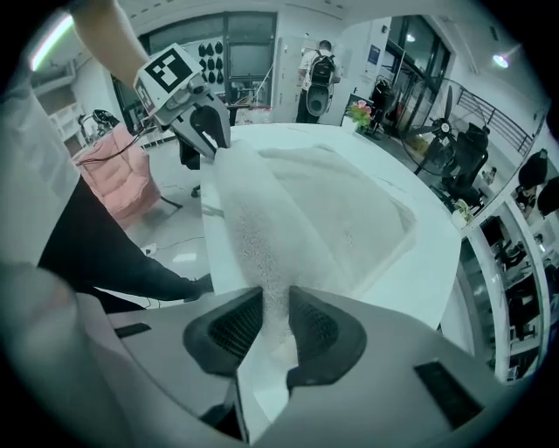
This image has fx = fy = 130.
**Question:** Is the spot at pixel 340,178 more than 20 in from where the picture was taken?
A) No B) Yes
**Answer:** A)

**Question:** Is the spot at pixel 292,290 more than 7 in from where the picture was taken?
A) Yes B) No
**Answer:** B)

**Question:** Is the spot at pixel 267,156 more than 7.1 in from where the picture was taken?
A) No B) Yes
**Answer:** B)

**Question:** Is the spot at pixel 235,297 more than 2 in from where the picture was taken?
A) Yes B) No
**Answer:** A)

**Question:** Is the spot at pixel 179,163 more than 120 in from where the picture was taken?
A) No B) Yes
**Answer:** A)

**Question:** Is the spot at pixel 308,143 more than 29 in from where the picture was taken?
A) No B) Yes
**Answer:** A)

